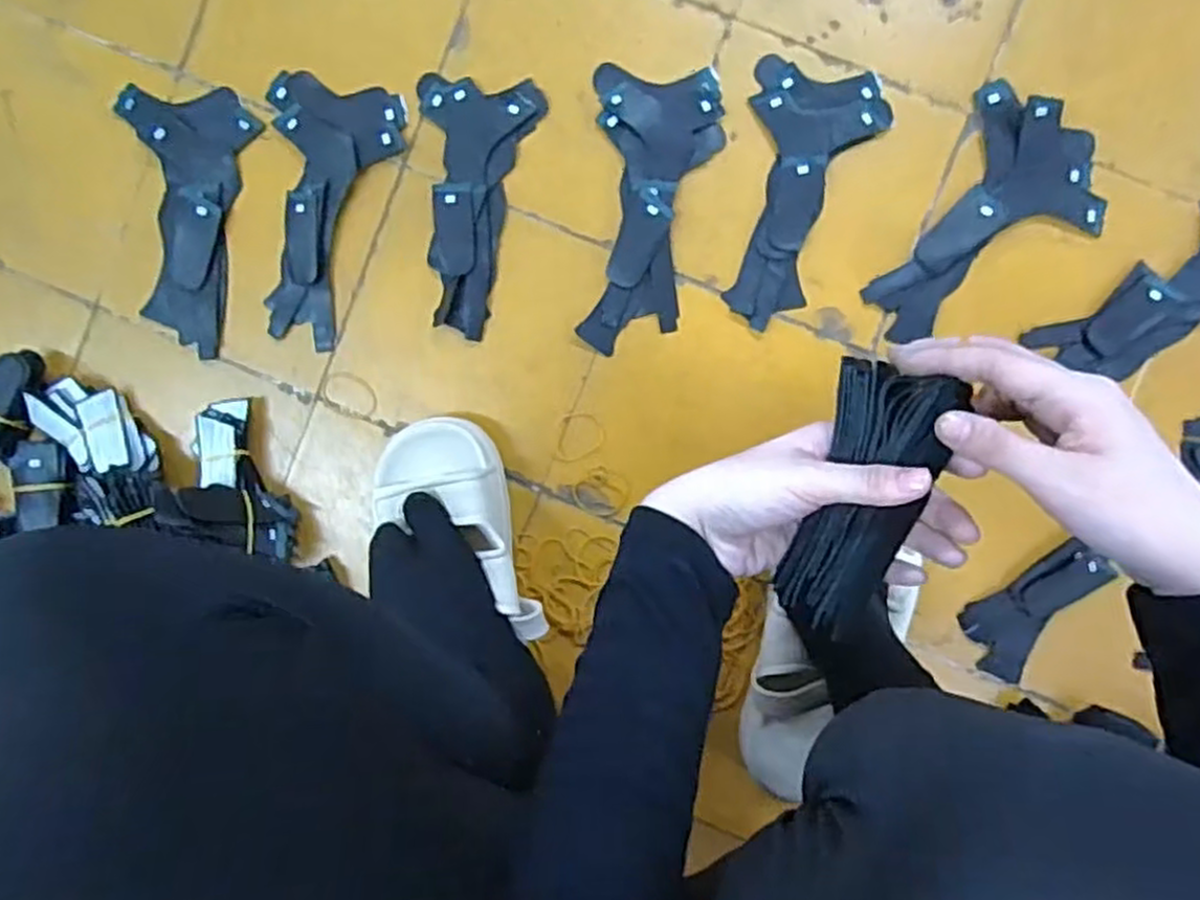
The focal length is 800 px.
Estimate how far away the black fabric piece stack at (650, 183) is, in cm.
62.7
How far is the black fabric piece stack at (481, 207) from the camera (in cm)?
63.1
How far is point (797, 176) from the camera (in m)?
0.62
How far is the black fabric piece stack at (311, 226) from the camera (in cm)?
63.8
